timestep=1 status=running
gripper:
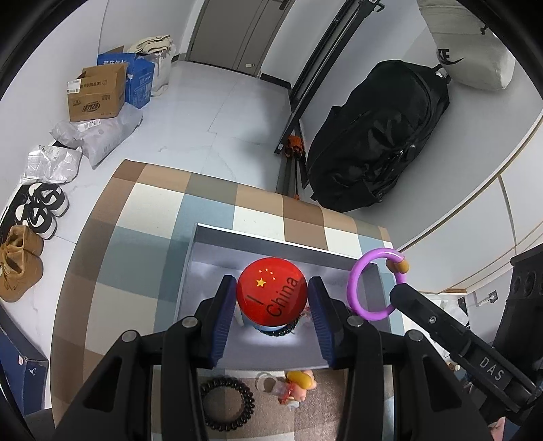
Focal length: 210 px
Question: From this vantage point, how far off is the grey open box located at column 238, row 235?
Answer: 15.8 cm.

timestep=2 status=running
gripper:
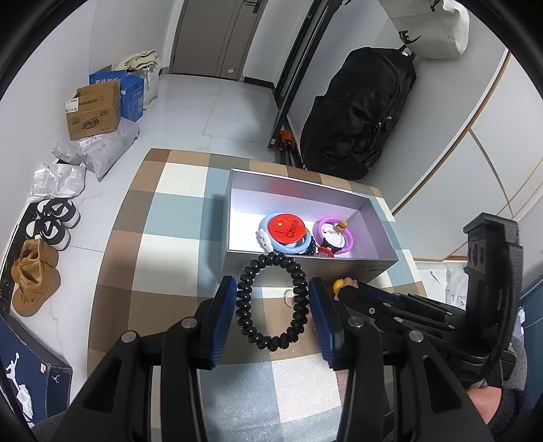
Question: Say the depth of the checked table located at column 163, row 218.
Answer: 21.3 cm.

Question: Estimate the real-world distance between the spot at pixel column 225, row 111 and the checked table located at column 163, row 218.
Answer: 143.5 cm.

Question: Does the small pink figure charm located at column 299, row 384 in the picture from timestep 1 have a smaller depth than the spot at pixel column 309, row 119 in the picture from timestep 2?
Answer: Yep.

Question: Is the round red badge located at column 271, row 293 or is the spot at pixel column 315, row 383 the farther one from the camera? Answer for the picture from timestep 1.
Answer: The spot at pixel column 315, row 383.

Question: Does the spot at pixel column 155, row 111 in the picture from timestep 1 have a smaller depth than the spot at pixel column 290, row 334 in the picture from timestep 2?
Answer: Nope.

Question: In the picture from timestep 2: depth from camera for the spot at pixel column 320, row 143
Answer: 54.4 cm.

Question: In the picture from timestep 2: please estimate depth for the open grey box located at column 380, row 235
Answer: 23.0 cm.

